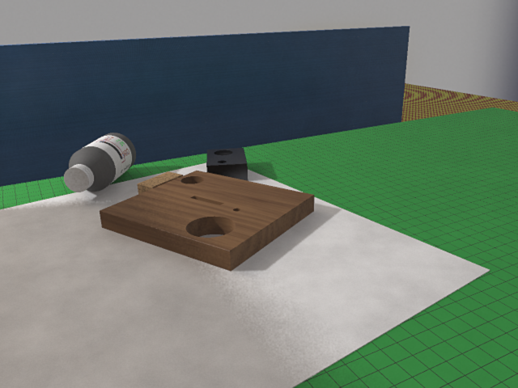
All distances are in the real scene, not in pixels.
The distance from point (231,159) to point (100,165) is 16 cm.
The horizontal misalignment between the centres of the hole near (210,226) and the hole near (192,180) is 13 cm.
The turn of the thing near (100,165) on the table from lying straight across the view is 82°.
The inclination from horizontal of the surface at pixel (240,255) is 90°.
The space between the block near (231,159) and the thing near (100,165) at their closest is 10 cm.
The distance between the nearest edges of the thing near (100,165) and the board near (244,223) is 7 cm.
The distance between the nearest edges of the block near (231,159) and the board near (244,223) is 1 cm.
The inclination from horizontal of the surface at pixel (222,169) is 89°.
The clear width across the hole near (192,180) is 3 cm.
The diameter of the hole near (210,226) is 5 cm.
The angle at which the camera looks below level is 21°.
